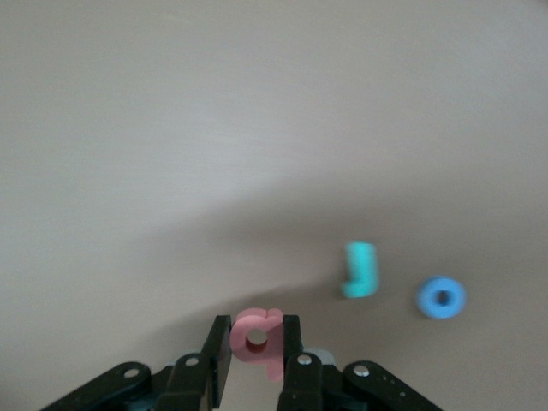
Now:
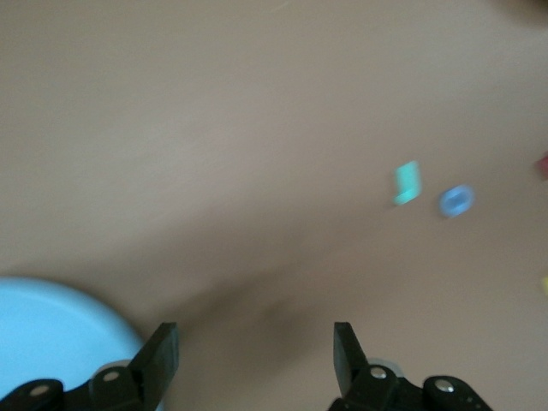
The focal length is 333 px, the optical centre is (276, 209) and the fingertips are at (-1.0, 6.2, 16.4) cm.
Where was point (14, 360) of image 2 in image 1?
out of view
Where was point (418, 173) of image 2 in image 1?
[375, 259]
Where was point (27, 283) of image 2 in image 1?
out of view
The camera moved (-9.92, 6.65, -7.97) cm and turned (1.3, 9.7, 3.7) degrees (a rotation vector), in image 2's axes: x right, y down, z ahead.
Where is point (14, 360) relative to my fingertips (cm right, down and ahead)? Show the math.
Same point in image 1: out of view, so can't triangulate
Depth by eye ~ 22.6 cm
Right of the camera ~ -17.9 cm
Down from the camera ~ 10.4 cm
From the fingertips = (right, down, depth) - fingertips = (-17.9, 10.4, 22.6) - (-1.0, 6.2, 16.4) = (-16.9, 4.2, 6.2) cm
If I closed now, would that point be between the fingertips? no
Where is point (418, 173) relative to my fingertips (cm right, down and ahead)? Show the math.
Same point in image 1: (375, 259)
Lens distortion: small
Without the rotation = (375, 259) rotated by (-1.3, -9.7, -3.7) degrees = (319, 260)
Shift in x = 319 - 418 = -99 px
Pixels from centre = 319 - 276 = 43 px
Depth = (focal length * move right - pixels from centre * move ahead) / shift = (333 * (-9.92) - 43 * (-7.97)) / (-99) = (-3303.36 - (-342.71)) / (-99) = -2960.65 / (-99) = 29.9 cm
Right of the camera = (x - centre x) * depth / focal length = (418 - 276) * 29.9 / 333 = 12.8 cm
Down from the camera = (y - centre y) * depth / focal length = (173 - 209) * 29.9 / 333 = -3.2 cm
From the fingertips = (right, down, depth) - fingertips = (12.8, -3.2, 29.9) - (-1.0, 6.2, 16.4) = (13.8, -9.4, 13.5) cm
If I closed now, would that point be between the fingertips? no
